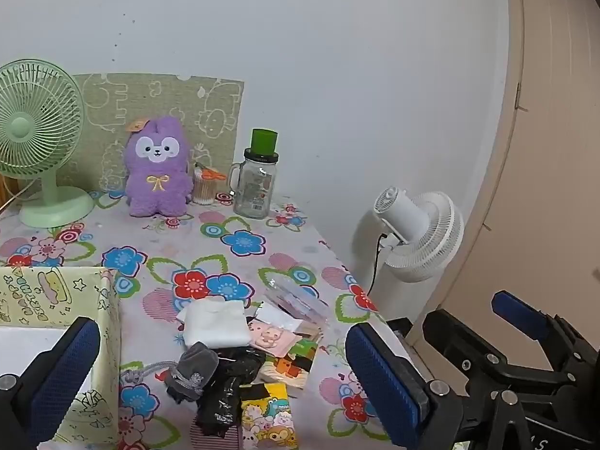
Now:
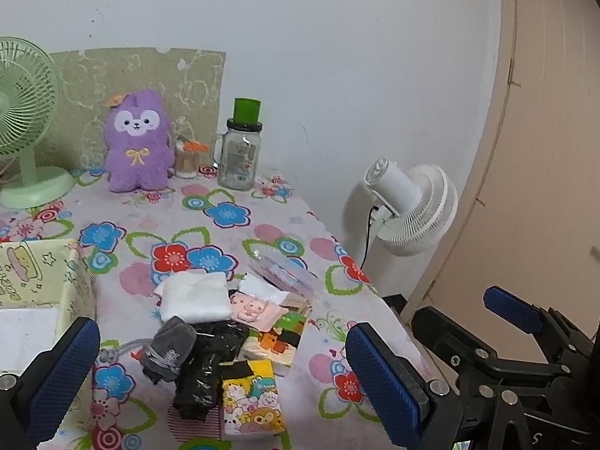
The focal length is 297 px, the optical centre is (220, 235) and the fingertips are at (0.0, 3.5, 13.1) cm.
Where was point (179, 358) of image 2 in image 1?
[202, 380]
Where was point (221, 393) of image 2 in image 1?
[240, 413]
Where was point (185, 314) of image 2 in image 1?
[208, 340]
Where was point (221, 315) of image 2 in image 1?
[241, 341]
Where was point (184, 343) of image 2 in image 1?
[207, 367]
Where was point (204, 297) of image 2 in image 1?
[224, 324]
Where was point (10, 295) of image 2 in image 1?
[38, 316]
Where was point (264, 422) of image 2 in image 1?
[279, 439]
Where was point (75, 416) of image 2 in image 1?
[105, 432]
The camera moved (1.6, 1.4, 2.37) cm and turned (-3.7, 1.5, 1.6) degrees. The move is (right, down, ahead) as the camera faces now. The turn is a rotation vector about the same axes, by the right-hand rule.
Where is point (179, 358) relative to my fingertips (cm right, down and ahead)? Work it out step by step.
In image 1: (202, 380)
Lens distortion: too large to triangulate
Depth ~ 23.7 cm
Right of the camera ~ -3.6 cm
Down from the camera ~ 10.5 cm
From the fingertips = (right, down, depth) - fingertips = (-3.6, 10.5, 23.7) - (0.0, 3.5, 13.1) = (-3.6, 7.0, 10.6) cm
Is that point where the fingertips would close? no
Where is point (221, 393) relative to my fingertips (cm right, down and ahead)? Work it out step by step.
In image 1: (240, 413)
Lens distortion: too large to triangulate
Depth ~ 23.0 cm
Right of the camera ~ 0.0 cm
Down from the camera ~ 13.7 cm
From the fingertips = (right, down, depth) - fingertips = (0.0, 13.7, 23.0) - (0.0, 3.5, 13.1) = (0.0, 10.2, 9.9) cm
Is that point where the fingertips would close? no
